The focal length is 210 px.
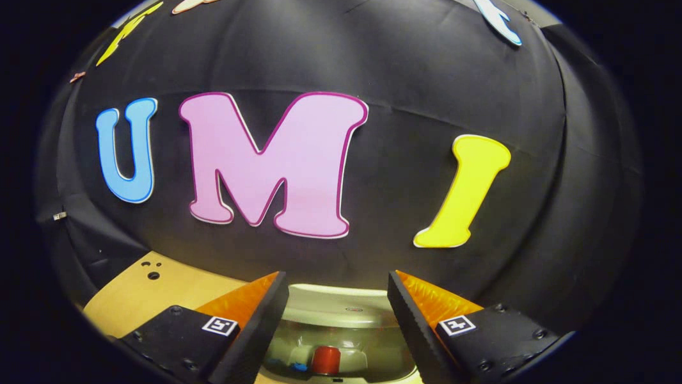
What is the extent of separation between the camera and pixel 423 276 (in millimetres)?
475

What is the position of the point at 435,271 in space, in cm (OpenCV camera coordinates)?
(24.9, 23.7, 46.7)

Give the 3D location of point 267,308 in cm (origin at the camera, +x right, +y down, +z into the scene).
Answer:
(-4.0, 7.3, 9.1)

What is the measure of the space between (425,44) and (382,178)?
292mm

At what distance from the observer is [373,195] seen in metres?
0.36

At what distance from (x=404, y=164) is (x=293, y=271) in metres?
0.38

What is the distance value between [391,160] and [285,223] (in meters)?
0.23

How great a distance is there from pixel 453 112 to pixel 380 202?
0.23m

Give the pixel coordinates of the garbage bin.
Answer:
[337,336]

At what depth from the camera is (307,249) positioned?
0.42 meters

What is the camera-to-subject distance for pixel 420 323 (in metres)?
0.07

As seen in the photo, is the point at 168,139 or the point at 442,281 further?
the point at 442,281

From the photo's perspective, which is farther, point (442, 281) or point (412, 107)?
point (442, 281)

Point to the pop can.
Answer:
(326, 360)

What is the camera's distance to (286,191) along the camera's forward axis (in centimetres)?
35.5

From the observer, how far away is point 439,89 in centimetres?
27.8

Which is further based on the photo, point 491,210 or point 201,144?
point 491,210

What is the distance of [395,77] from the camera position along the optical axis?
27.4 centimetres

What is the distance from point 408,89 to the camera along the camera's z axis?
0.923 ft
